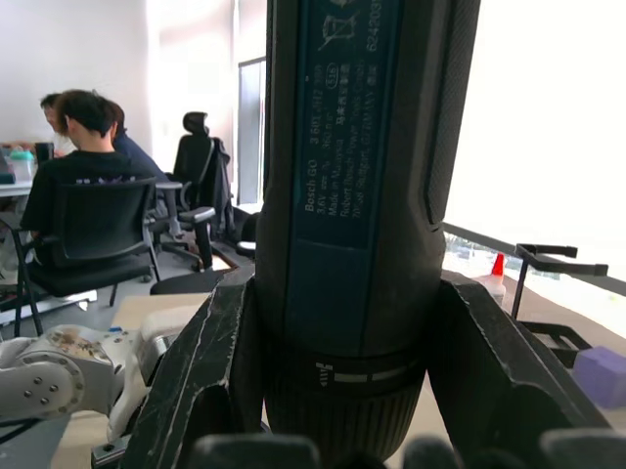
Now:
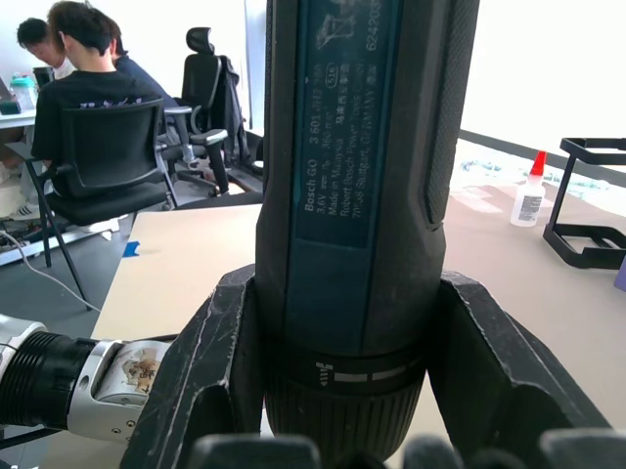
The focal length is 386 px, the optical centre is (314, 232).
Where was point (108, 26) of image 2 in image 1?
[111, 112]
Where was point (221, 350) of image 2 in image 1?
on the gripper
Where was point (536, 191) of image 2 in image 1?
[498, 289]
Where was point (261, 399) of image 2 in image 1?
on the gripper
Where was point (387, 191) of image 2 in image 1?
on the gripper
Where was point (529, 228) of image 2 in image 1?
hidden
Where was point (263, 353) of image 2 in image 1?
on the gripper
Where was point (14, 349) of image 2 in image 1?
out of view
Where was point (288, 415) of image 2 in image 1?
on the gripper
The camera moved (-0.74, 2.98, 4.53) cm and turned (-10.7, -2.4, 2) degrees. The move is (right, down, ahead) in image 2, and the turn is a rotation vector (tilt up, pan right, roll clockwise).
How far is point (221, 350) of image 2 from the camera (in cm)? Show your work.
Match in image 1: it moves with the camera, so can't triangulate
Estimated depth ≈ 6.0 cm
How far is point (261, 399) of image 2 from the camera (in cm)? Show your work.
Match in image 1: it moves with the camera, so can't triangulate
Estimated depth ≈ 7.8 cm
